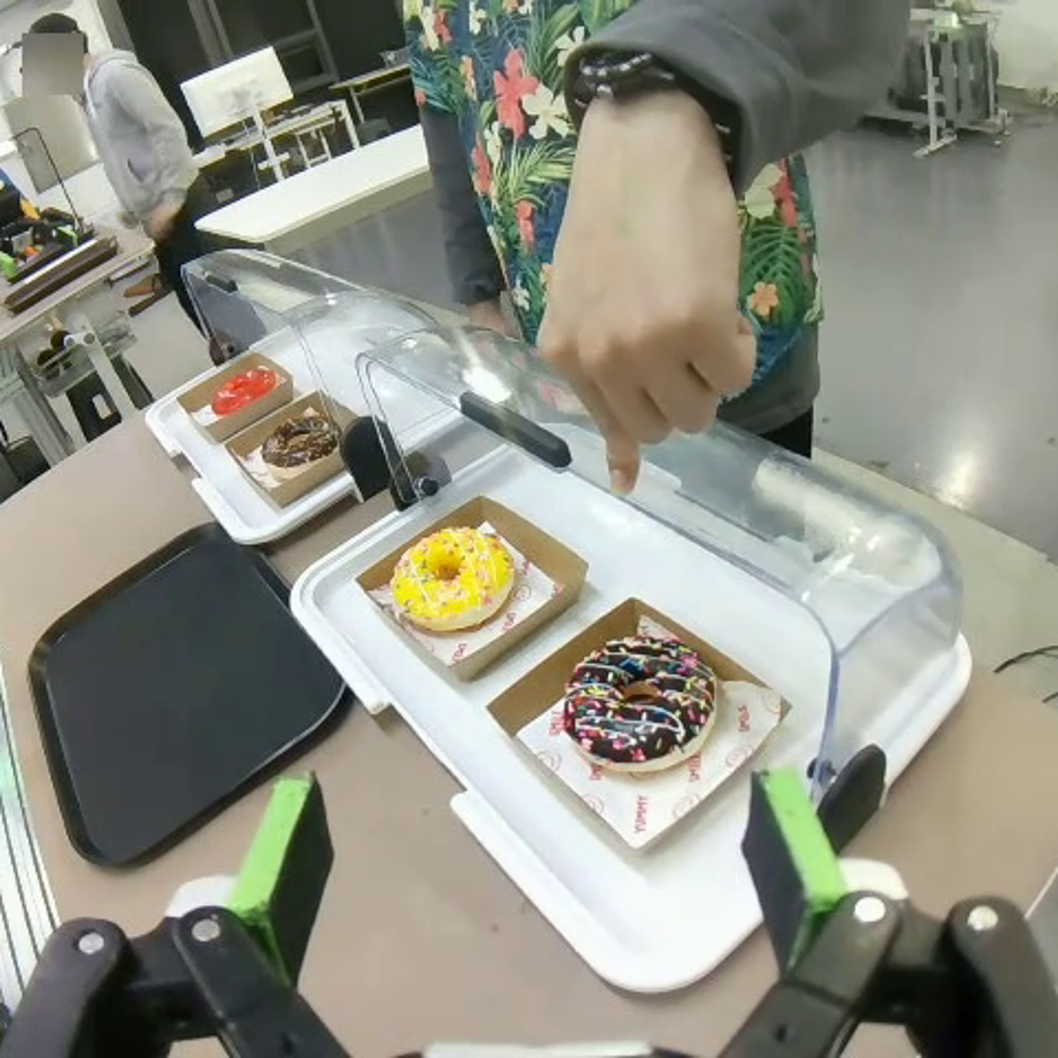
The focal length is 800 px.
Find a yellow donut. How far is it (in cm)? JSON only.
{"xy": [452, 578], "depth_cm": 62.5}
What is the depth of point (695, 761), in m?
0.457
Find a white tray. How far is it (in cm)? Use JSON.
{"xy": [653, 915], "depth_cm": 39.7}
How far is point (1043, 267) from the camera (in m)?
2.355
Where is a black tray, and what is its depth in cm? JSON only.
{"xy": [179, 684], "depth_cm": 63.9}
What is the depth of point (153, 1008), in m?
0.087
